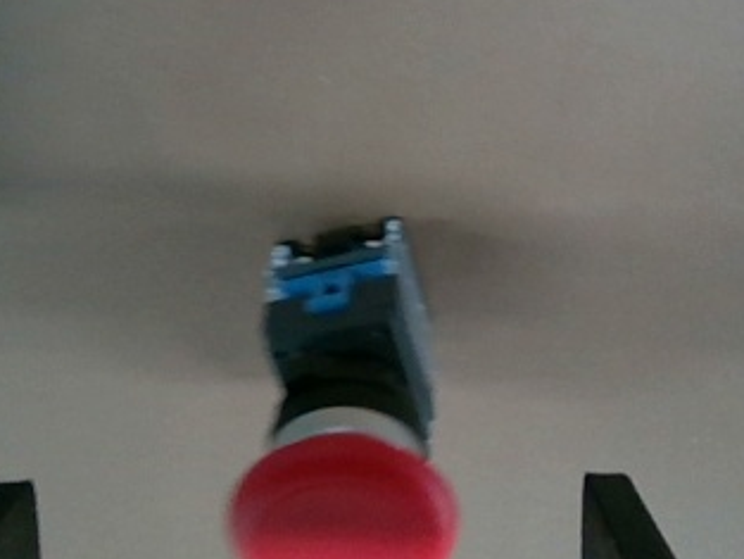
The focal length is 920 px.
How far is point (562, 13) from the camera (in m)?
0.192
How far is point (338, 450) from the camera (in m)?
0.150
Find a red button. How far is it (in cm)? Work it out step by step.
Pixel: (343, 519)
Opposite edges: (229, 522), (457, 522)
Size in pixels = 457 - 229 = 228 px
True size ≈ 3.8 cm
Depth = focal length * true size / size in pixels = 920 * 3.8 / 228 = 15.3 cm
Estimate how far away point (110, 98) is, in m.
0.200
